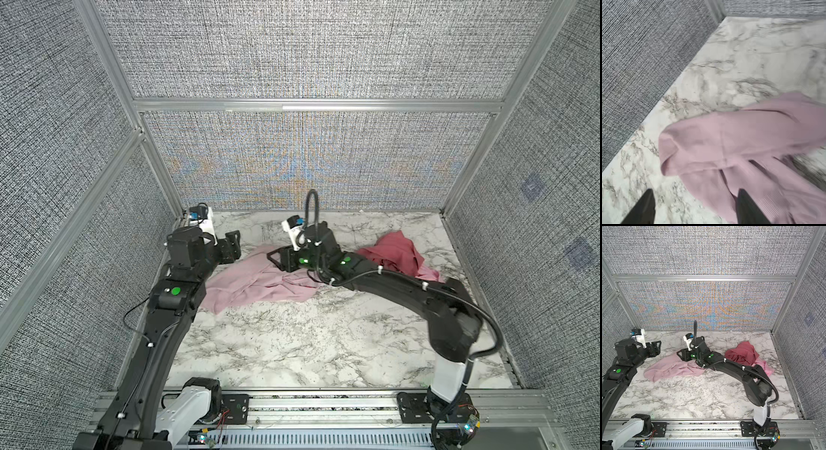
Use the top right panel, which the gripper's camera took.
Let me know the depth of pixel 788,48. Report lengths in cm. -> 38.2
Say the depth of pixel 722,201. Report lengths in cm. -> 27.2
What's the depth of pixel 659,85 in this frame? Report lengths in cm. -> 56.7
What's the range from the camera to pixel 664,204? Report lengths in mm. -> 335
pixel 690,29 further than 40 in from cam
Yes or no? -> no
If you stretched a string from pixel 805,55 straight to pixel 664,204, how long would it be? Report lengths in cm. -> 42.3
